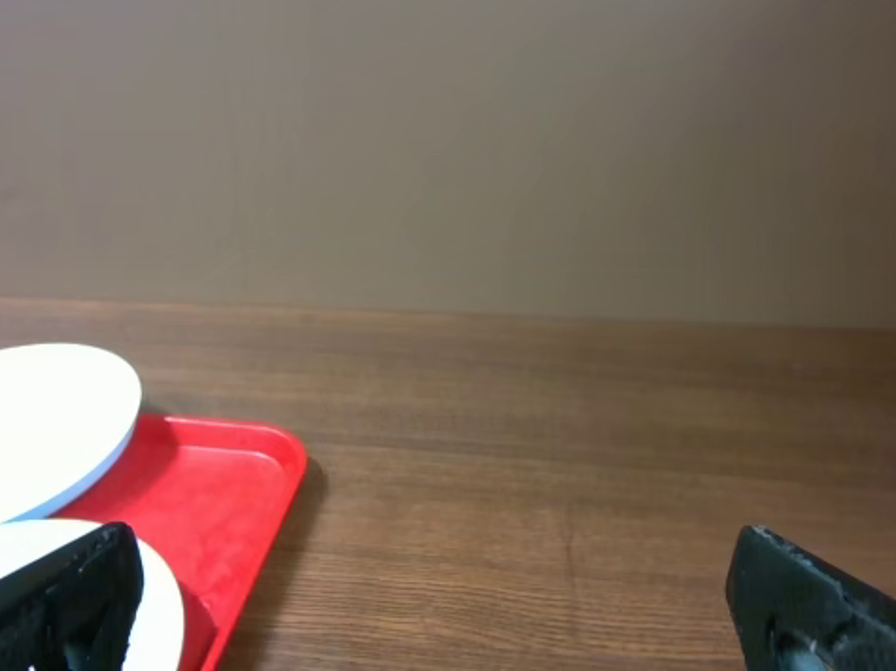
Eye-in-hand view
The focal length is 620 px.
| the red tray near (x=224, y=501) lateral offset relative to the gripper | left 13 cm |
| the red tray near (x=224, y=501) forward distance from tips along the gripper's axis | 22 cm |
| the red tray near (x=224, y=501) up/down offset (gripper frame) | down 17 cm |
